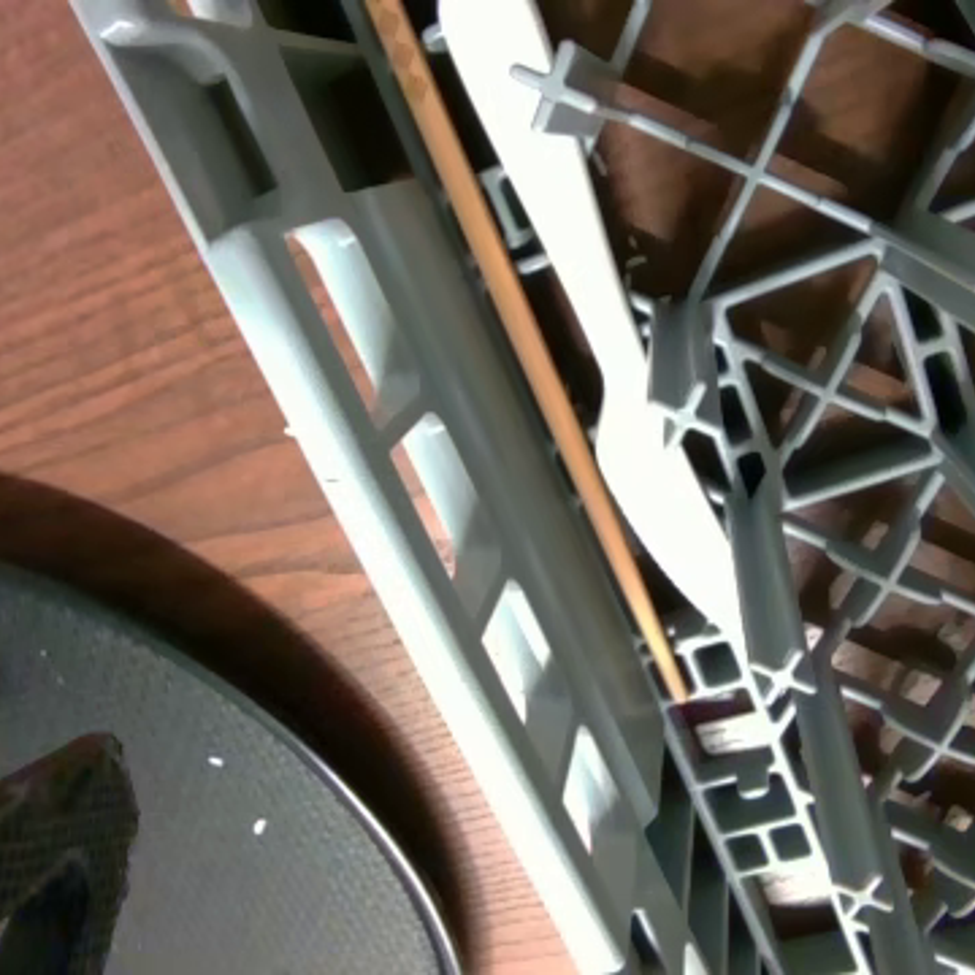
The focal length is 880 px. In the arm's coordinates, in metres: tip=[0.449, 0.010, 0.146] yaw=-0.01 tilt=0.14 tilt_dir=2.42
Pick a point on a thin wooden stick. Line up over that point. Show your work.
Thin wooden stick: pixel (464, 201)
Going straight down, the gripper lands at: (635, 456)
Offset right in the picture ≈ -0.041 m
Offset up in the picture ≈ 0.058 m
Picture right, in the arm's axes = (cos(yaw), sin(yaw)) = (cos(-0.01), sin(-0.01)) = (1.000, -0.010)
Picture up, in the arm's axes = (-sin(yaw), cos(yaw)) = (0.010, 1.000)
Move = offset right · picture right + offset up · picture up = -0.041 · (1.000, -0.010) + 0.058 · (0.010, 1.000) = (-0.040, 0.058) m
New position = tip + move = (0.449, 0.010) + (-0.040, 0.058) = (0.409, 0.068) m
Distance to move = √((-0.040)² + 0.058²) = 0.070 m
Already lined up (within 0.02 m)? 0.070 ≥ 0.02, so no
